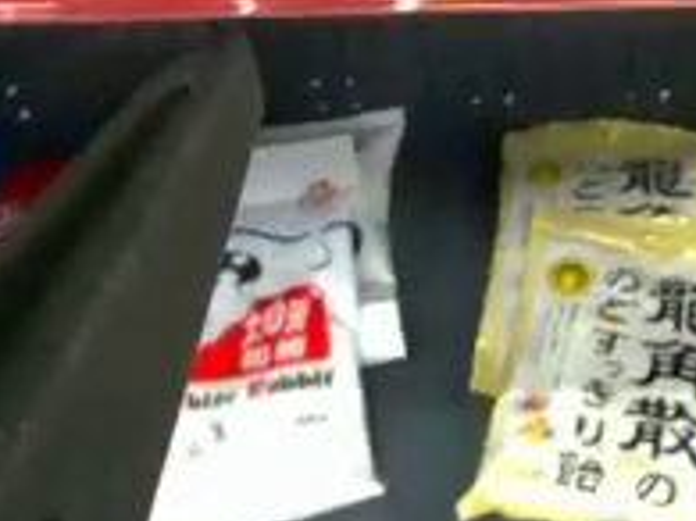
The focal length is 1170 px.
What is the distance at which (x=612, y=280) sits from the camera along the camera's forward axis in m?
0.651

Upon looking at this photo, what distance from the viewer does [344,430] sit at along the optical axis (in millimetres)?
636

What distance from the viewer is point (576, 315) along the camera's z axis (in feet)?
2.101

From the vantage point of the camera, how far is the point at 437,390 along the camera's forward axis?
2.161ft

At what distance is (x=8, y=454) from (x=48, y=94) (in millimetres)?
745

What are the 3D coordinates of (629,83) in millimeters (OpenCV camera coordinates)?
(177, -109, 719)

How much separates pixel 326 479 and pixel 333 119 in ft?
0.820

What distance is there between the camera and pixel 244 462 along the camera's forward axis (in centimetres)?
63.9

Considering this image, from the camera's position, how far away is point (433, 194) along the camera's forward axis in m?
0.734

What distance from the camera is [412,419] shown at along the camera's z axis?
0.651 meters

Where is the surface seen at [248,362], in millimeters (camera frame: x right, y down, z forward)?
(-47, 52, 656)

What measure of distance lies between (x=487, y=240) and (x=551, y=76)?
0.369 feet

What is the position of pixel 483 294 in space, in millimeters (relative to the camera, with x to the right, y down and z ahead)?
(81, 20, 688)

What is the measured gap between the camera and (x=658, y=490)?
1.900 feet

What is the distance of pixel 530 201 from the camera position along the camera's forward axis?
0.698 meters
